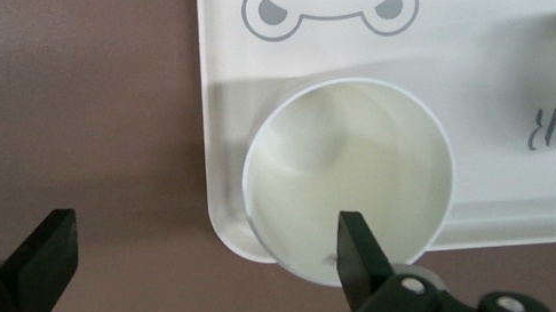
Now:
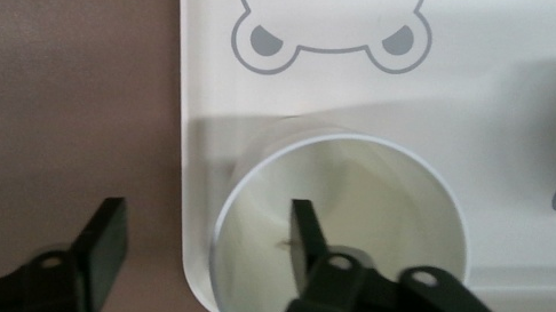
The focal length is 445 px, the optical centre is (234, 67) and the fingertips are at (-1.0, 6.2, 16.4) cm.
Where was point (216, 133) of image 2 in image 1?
[232, 95]
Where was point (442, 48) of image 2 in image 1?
[428, 11]
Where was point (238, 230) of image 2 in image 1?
[256, 177]
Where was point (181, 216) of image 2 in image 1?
[205, 170]
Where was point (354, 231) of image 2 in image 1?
[357, 175]
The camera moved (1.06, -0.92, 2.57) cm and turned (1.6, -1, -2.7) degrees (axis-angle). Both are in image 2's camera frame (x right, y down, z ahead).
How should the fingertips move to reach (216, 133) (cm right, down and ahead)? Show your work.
Same point in image 1: (232, 95)
Lens distortion: small
Corrected for the turn = (232, 95) rotated by (-1.6, 1, 2.7) degrees = (238, 108)
Shift in y = 108 - 133 = -25 px
Pixels from centre = 108 - 67 = 41 px
Depth = (focal length · move down - pixels from centre · move ahead) / shift = (445 · (-0.92) - 41 · 2.57) / (-25) = (-409.4 - 105.37) / (-25) = -514.77 / (-25) = 20.6 cm
Right of the camera = (x - centre x) · depth / focal length = (216 - 234) · 20.6 / 445 = -0.8 cm
Down from the camera = (y - centre y) · depth / focal length = (133 - 67) · 20.6 / 445 = 3.1 cm
Offset = (right, down, depth) - fingertips = (-0.8, 3.1, 20.6) - (-1.0, 6.2, 16.4) = (0.2, -3.1, 4.2) cm
Would closing now pinch that exact spot? no
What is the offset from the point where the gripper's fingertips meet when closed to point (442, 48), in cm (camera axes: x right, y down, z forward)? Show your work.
Same point in image 1: (428, 11)
Lens distortion: small
Corrected for the turn = (428, 11) rotated by (-1.6, 1, 2.7) degrees = (439, 33)
Shift in y = 33 - 48 = -15 px
Pixels from centre = 33 - 67 = -34 px
Depth = (focal length · move down - pixels from centre · move ahead) / shift = (445 · (-0.92) - (-34) · 2.57) / (-15) = (-409.4 - (-87.38)) / (-15) = -322.02 / (-15) = 21.5 cm
Right of the camera = (x - centre x) · depth / focal length = (442 - 234) · 21.5 / 445 = 10.0 cm
Down from the camera = (y - centre y) · depth / focal length = (48 - 67) · 21.5 / 445 = -0.9 cm
Offset = (right, down, depth) - fingertips = (10.0, -0.9, 21.5) - (-1.0, 6.2, 16.4) = (11.0, -7.1, 5.1) cm
Would closing now pinch that exact spot? no
